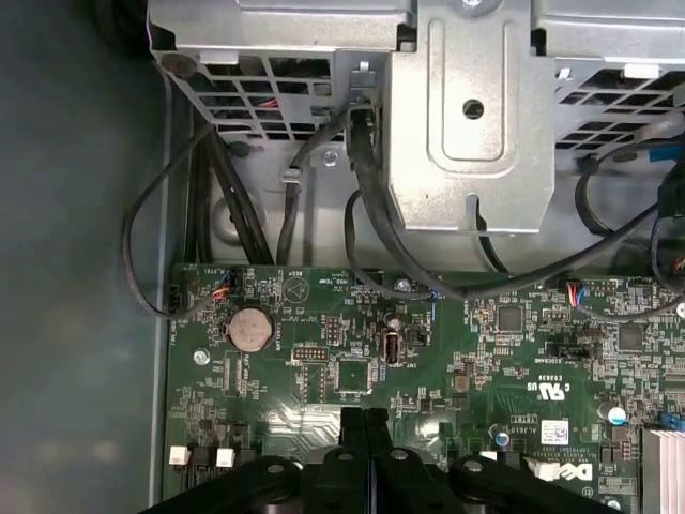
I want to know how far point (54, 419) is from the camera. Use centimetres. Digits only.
12.5
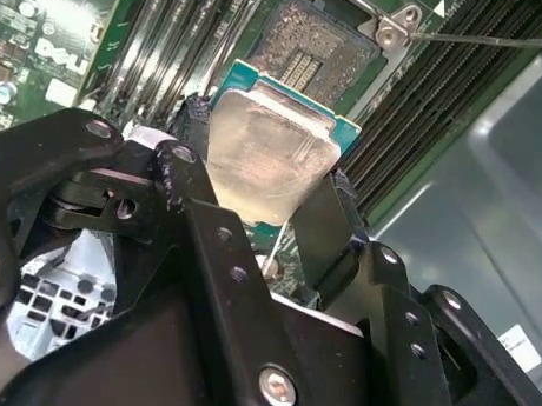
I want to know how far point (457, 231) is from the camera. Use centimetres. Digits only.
22.5
